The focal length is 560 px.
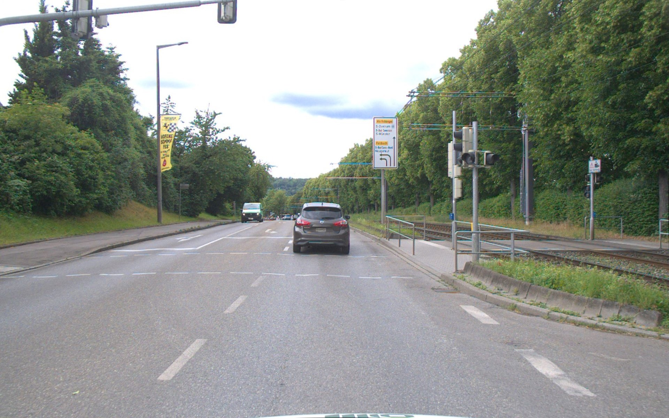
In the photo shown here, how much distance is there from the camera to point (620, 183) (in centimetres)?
2546

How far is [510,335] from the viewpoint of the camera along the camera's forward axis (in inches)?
274

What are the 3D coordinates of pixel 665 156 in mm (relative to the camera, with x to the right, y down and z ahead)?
(12844, -1849, 22184)

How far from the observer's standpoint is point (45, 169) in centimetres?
2274

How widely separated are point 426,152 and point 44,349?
5083 cm

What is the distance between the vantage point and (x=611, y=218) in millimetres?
25613

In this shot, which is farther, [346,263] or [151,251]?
[151,251]

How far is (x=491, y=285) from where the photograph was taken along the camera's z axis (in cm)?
1051

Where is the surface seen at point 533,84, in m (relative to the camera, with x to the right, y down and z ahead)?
(10.72, -6.40, 31.22)

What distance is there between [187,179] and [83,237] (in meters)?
28.0

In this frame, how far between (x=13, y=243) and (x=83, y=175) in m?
8.28

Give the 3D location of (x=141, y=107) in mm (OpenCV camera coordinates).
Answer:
(-14109, -6699, 40124)

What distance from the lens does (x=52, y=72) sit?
31.0 meters

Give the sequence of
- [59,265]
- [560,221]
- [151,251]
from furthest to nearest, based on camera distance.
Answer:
[560,221], [151,251], [59,265]

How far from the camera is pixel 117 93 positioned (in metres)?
39.5

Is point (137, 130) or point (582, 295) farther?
point (137, 130)

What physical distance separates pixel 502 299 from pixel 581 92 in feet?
65.2

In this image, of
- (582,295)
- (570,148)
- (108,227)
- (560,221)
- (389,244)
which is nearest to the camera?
(582,295)

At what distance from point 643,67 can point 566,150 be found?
823cm

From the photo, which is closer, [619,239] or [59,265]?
[59,265]

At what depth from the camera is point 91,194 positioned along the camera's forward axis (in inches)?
1023

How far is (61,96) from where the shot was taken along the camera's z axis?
31.7 meters

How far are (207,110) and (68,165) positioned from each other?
28.2 meters
